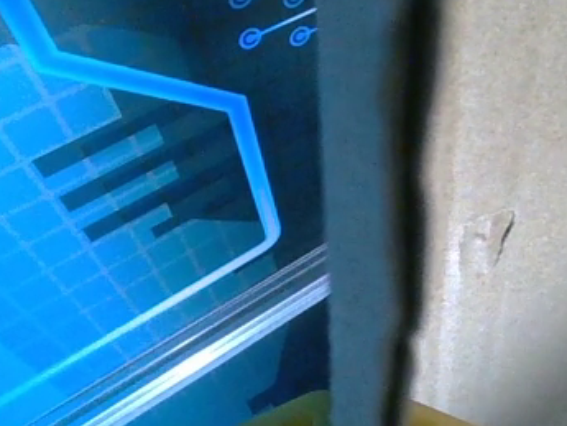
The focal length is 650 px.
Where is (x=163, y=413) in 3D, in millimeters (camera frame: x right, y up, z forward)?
(-123, -208, 689)

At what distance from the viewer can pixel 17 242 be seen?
0.492m

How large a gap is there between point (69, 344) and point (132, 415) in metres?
0.121

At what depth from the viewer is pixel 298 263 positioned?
72.3 cm

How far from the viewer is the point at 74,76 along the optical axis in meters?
0.414

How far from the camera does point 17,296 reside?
1.749ft

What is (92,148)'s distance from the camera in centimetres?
46.3

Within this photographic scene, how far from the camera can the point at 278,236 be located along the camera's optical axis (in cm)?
66.9

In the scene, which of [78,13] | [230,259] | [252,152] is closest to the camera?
[78,13]

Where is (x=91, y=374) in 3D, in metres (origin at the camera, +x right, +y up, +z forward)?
(-0.191, -0.161, 0.670)

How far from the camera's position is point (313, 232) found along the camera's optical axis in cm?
70.0

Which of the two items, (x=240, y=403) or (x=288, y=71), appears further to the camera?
(x=240, y=403)

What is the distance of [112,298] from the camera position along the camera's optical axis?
0.600 m

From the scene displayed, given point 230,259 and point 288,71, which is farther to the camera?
point 230,259

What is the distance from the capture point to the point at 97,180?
488 millimetres

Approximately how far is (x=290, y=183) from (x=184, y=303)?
0.168 m

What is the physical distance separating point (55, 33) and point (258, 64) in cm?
15.1

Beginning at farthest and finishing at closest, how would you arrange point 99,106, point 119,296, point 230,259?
point 230,259, point 119,296, point 99,106

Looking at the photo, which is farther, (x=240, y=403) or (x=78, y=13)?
(x=240, y=403)

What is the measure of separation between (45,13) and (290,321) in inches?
17.52

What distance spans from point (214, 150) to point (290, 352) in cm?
27.7

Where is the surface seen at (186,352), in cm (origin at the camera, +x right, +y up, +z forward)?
(-10.0, -14.6, 69.1)

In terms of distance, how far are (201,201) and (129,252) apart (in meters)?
0.075
